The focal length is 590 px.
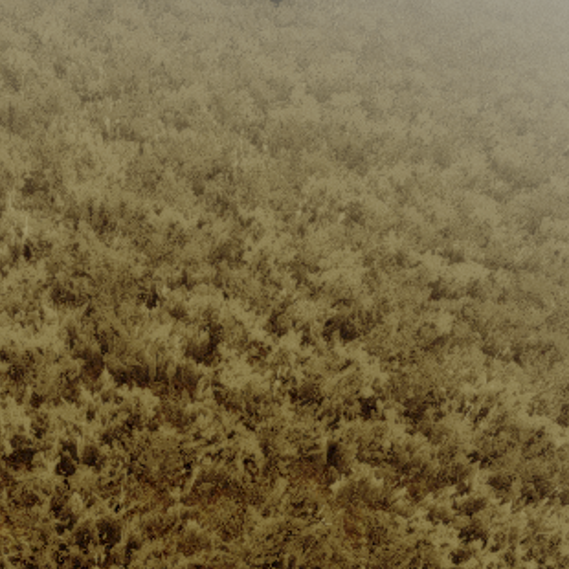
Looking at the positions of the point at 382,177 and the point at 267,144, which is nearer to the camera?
the point at 382,177

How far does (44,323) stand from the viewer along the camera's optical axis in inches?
184

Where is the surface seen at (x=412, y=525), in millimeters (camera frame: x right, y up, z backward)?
(957, -1823, -4254)

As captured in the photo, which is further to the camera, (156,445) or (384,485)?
(384,485)

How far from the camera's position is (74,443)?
3932 mm

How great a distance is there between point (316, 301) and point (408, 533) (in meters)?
2.65

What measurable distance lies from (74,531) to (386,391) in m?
3.19

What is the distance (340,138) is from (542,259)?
340 cm

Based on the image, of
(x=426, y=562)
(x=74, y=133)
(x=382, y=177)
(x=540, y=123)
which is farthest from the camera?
(x=540, y=123)

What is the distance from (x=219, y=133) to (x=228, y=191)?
983mm

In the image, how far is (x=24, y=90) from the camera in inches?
328

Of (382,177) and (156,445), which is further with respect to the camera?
(382,177)

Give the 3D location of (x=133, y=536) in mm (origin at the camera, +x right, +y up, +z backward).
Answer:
(-1033, -1719, -3696)

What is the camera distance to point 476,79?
14912 mm

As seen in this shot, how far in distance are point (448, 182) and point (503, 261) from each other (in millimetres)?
2067

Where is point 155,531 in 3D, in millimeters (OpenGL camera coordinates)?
(-957, -1823, -4026)

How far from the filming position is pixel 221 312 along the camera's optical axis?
17.7 ft

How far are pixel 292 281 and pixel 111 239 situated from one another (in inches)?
78.4

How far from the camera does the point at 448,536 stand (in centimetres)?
429

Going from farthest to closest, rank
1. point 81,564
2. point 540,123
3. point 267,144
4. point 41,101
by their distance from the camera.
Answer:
point 540,123 > point 267,144 > point 41,101 > point 81,564

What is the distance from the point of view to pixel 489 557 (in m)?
4.06

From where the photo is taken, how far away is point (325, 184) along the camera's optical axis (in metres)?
8.03

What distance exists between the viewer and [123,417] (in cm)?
429
